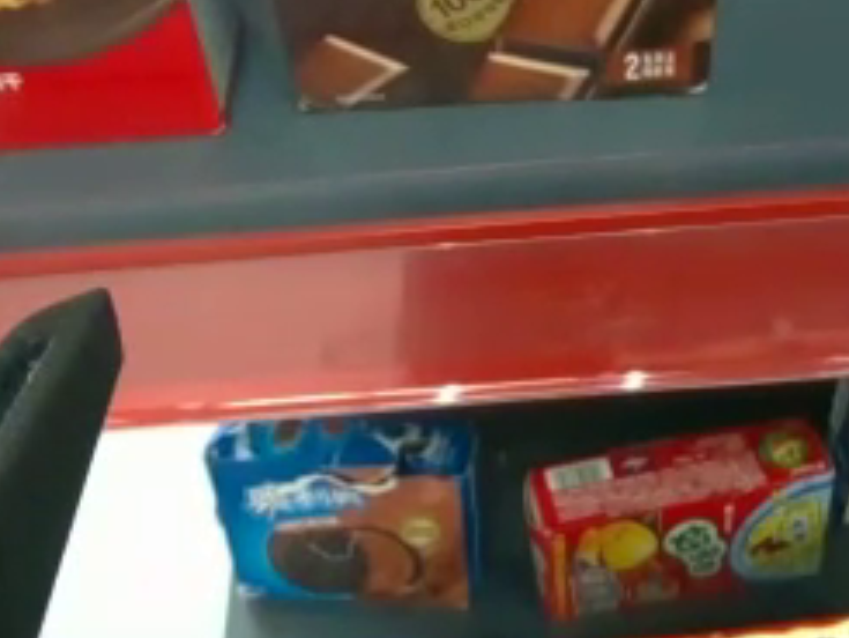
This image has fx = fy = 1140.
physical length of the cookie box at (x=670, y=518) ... 14 cm
